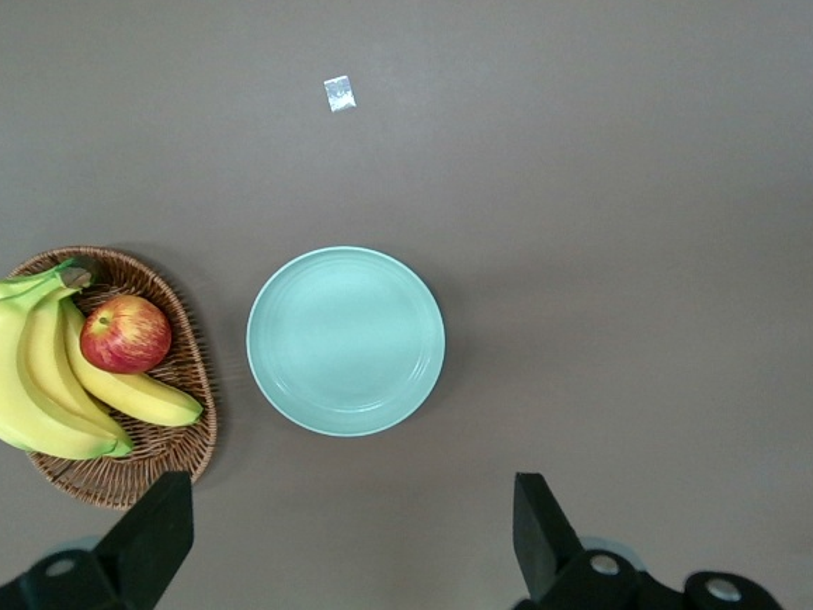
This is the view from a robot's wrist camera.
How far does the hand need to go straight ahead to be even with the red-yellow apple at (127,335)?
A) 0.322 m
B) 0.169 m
A) 0.322 m
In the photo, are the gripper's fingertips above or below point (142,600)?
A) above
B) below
A) above
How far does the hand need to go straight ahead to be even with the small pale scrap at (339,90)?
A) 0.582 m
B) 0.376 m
B) 0.376 m
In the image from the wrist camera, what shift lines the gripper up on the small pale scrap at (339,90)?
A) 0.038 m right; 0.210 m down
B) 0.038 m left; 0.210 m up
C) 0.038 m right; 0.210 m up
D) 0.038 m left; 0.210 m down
B) 0.038 m left; 0.210 m up
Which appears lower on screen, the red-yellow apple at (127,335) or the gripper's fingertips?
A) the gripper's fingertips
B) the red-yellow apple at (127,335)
A) the gripper's fingertips
